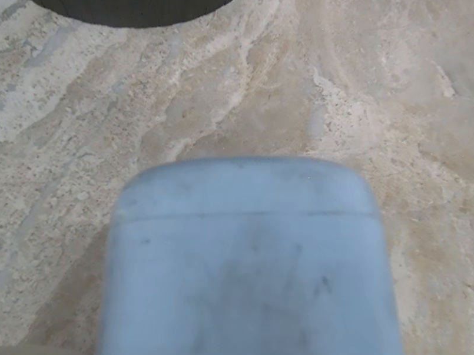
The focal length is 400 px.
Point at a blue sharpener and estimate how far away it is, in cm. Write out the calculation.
Position in the image: (247, 295)
Endpoints: (100, 334), (400, 334)
Size in the image = 400 - 100 = 300 px
True size ≈ 5.1 cm
Depth = focal length * true size / size in the image = 400 * 5.1 / 300 = 6.8 cm
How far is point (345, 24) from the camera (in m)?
0.244
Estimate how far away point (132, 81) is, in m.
0.205
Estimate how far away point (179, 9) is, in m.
0.212
